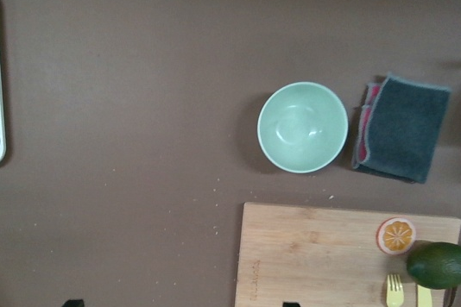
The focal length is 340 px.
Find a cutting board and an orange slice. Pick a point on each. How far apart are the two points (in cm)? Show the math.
Cutting board: pixel (316, 258), depth ≈ 51.1 cm
Orange slice: pixel (397, 232), depth ≈ 49.7 cm
Gap across the image ≈ 12.5 cm
Depth gap = 51.1 − 49.7 = 1.4 cm
Total distance = √(gap across the image² + depth gap²) = √(12.5² + 1.4²) = 12.6 cm
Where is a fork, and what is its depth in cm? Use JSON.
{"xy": [394, 291], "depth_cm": 50.6}
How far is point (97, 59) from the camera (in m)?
0.49
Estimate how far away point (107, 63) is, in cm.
48.9
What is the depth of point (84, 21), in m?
0.48
